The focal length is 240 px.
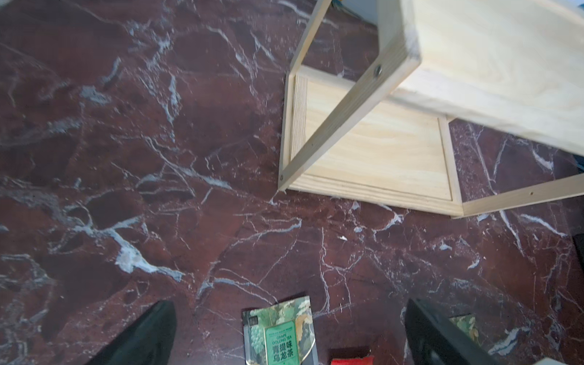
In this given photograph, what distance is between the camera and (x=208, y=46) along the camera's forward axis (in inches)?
13.58

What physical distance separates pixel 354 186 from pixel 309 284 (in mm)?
134

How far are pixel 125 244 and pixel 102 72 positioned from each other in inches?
7.72

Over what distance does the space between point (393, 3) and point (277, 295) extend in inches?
10.89

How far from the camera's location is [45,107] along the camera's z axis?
25.9 centimetres

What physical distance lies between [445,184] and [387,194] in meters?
0.123

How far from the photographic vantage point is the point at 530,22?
21.9cm

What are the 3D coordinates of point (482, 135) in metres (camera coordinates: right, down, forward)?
(0.392, -0.091, 0.501)

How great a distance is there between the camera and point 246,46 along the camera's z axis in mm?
367

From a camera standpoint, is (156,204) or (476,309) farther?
(476,309)

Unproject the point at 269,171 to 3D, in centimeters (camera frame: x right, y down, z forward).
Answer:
(-3.0, -1.4, 32.5)

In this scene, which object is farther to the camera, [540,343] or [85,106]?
[540,343]

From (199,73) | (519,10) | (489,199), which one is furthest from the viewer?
(489,199)

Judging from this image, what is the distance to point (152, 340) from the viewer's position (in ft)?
0.265

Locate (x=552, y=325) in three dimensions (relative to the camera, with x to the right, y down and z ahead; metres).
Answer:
(0.438, 0.224, 0.422)

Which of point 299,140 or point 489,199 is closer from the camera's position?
point 299,140

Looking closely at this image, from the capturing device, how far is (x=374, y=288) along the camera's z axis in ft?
1.089

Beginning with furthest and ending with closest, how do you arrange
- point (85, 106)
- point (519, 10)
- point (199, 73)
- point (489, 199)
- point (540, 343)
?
1. point (540, 343)
2. point (489, 199)
3. point (199, 73)
4. point (85, 106)
5. point (519, 10)

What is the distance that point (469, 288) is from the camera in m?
0.385

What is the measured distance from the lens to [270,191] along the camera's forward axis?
0.319 m

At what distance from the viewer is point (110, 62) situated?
293 mm

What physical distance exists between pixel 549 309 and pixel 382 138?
40.5 cm

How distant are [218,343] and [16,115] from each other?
1.005ft
